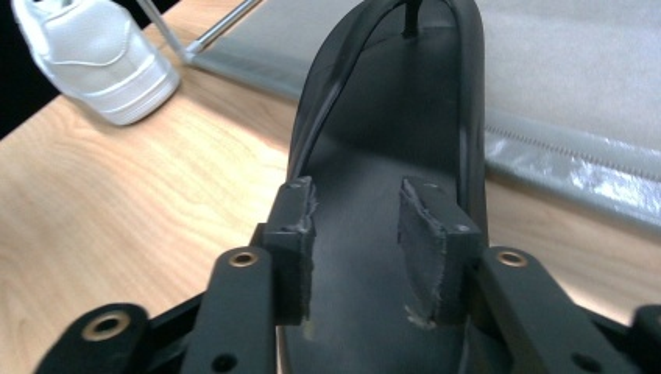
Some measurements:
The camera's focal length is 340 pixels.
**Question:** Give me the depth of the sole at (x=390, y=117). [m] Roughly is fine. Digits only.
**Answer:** 0.19

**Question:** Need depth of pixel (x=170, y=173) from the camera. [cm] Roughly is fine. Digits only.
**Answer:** 27

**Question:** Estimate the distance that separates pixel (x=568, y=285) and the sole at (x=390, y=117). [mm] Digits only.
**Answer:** 119

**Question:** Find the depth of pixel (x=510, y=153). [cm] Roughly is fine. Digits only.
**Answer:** 19

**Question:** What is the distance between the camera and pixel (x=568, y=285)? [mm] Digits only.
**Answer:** 148

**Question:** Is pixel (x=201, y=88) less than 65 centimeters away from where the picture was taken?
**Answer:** Yep.

